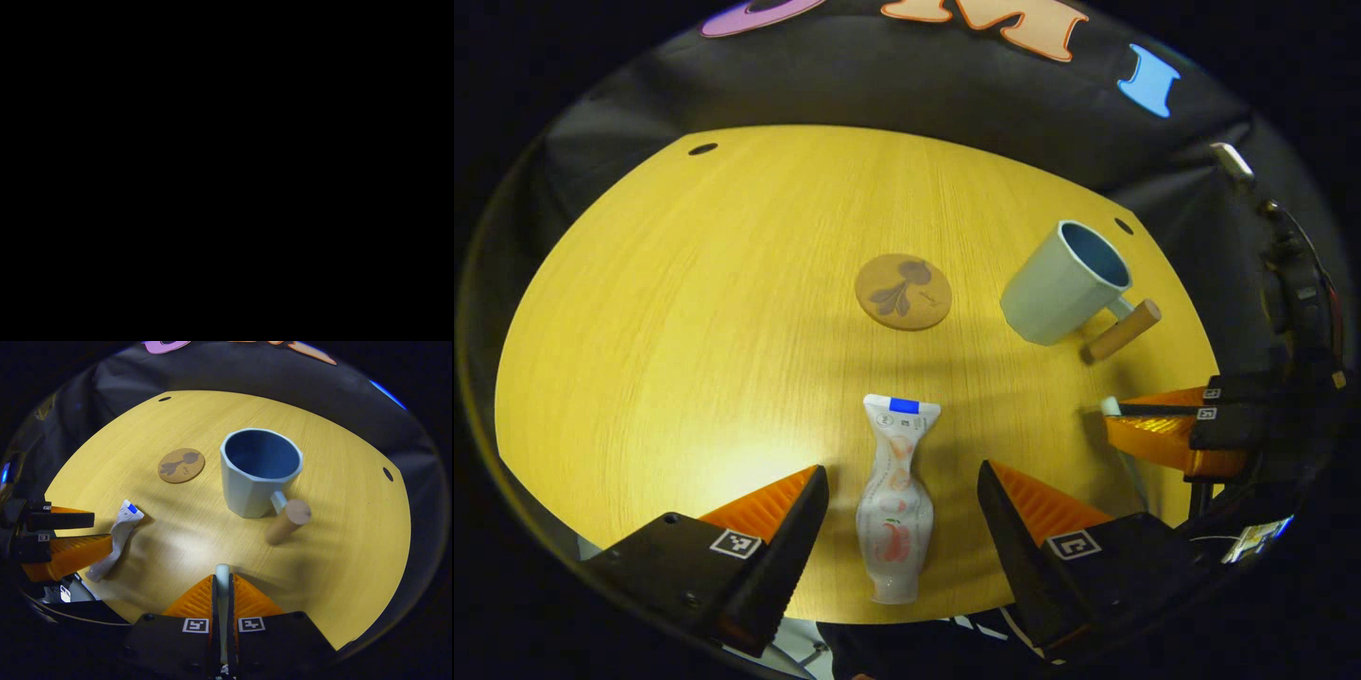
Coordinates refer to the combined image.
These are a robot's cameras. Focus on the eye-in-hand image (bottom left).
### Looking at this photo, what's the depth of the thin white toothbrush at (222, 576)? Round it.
Approx. 13 centimeters

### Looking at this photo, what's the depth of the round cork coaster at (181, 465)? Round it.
Approx. 25 centimeters

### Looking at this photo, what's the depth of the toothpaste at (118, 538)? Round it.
Approx. 18 centimeters

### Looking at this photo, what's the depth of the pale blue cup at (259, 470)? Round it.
Approx. 20 centimeters

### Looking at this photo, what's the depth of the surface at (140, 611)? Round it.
Approx. 15 centimeters

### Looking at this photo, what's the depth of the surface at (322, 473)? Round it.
Approx. 24 centimeters

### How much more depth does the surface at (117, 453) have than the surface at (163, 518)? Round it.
Approx. 7 centimeters

